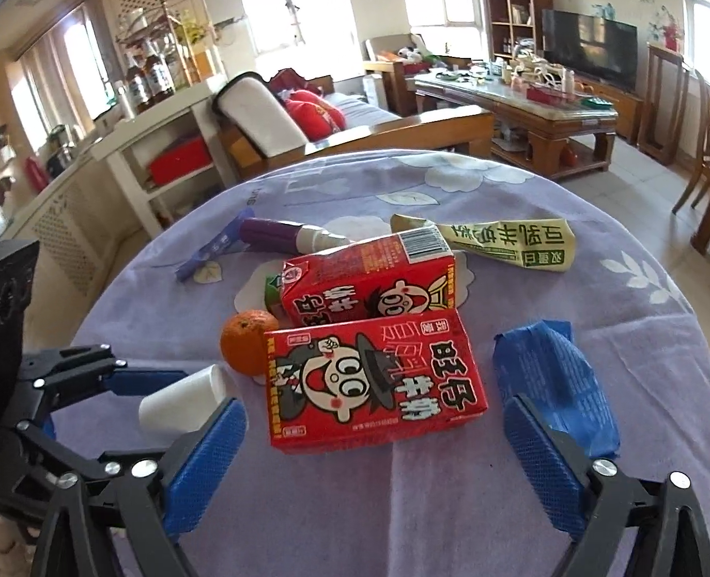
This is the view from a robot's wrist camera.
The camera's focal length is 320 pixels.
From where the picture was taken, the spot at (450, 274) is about 15cm away.
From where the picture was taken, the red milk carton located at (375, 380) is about 12cm away.
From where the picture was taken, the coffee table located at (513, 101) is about 138cm away.
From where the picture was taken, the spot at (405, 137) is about 91cm away.
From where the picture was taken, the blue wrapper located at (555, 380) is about 12cm away.
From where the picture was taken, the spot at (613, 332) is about 14cm away.
